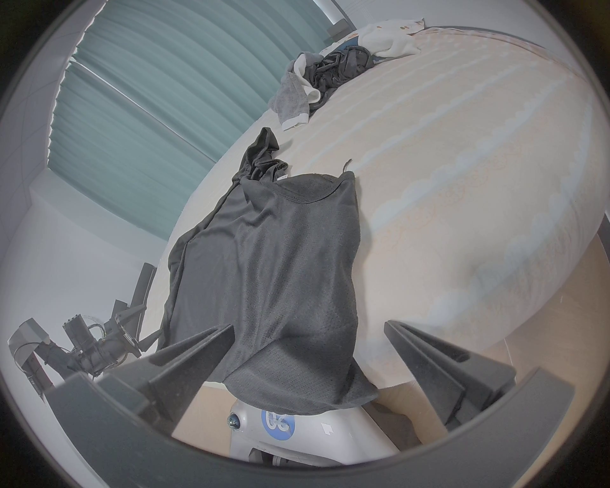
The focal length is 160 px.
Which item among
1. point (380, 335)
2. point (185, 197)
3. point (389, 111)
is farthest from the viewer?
point (185, 197)

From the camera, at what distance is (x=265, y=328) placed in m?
0.135

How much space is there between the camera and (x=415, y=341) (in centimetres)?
6.1

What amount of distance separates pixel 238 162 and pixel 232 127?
118.5 cm

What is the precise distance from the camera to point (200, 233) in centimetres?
40.6

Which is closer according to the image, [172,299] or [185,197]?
[172,299]

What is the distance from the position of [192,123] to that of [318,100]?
158.7 cm

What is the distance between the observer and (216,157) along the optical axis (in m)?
1.483

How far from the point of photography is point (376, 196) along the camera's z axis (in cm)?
13.1

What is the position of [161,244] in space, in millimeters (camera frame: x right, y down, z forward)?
(-2232, 3, 2082)

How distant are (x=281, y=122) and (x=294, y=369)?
515mm

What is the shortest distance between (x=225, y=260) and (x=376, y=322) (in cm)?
23.1

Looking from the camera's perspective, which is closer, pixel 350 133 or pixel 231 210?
pixel 350 133

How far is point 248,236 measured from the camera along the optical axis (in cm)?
22.8

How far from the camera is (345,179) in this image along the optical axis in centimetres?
15.1

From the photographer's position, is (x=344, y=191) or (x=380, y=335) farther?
(x=344, y=191)

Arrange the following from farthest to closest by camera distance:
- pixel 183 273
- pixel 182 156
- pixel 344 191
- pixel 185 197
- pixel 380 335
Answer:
1. pixel 185 197
2. pixel 182 156
3. pixel 183 273
4. pixel 344 191
5. pixel 380 335

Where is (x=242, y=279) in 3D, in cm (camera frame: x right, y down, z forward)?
(-7.5, 4.3, 19.2)

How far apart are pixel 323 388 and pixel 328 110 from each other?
1.386ft

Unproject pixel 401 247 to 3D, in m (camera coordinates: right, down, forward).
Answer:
(0.066, 0.002, 0.101)

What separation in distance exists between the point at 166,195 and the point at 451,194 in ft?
8.063

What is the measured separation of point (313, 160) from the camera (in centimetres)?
22.3

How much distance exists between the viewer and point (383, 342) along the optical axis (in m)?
0.087
